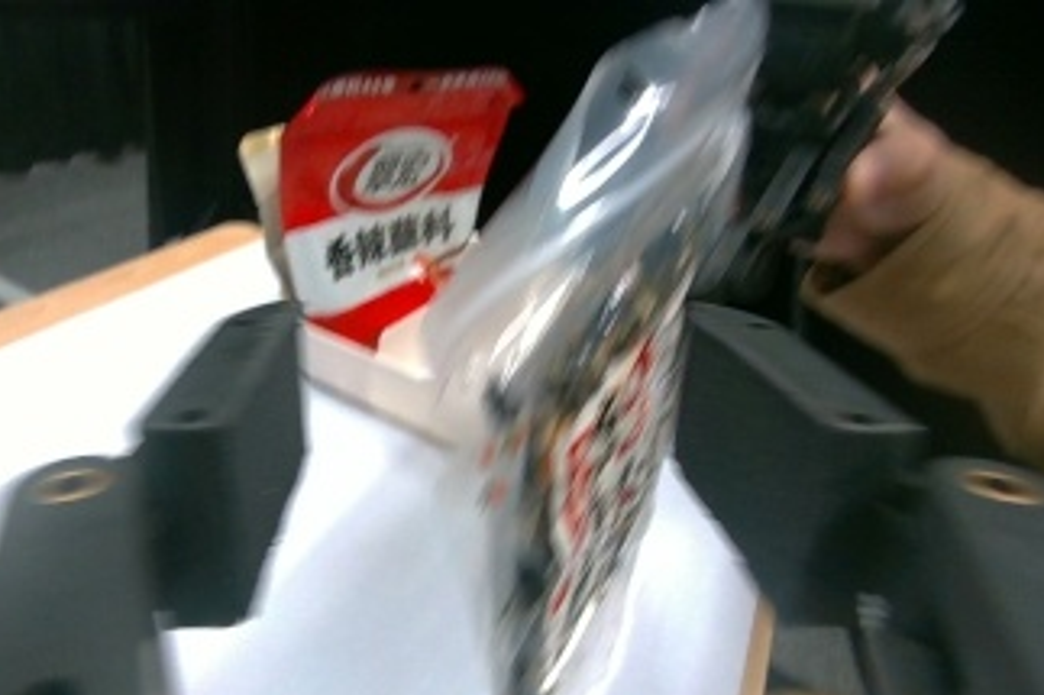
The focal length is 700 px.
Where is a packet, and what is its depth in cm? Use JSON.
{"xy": [395, 134], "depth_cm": 42.8}
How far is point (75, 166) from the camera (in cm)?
247.3
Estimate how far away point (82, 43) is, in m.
2.27
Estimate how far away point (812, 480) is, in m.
0.08
